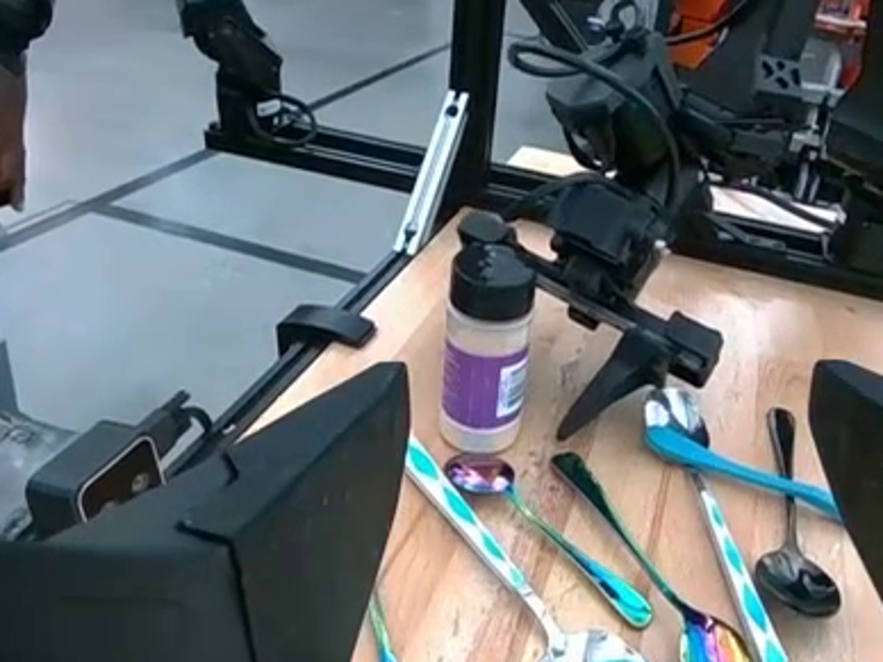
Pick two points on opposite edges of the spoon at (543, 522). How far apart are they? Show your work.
Physical size ~ 12.8 cm
Edge pixels: (458, 455), (652, 609)
Apparent size = sqrt((652 - 458)**2 + (609 - 455)**2) = 248 px
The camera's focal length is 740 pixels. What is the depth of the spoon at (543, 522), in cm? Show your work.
Depth = focal length * physical size / apparent size = 740 * 12.8 / 248 = 38.2 cm
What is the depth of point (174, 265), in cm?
207.4
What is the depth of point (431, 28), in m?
4.502
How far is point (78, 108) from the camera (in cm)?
303.3
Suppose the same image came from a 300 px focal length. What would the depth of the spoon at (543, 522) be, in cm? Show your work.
Depth = focal length * physical size / apparent size = 300 * 12.8 / 248 = 15.5 cm
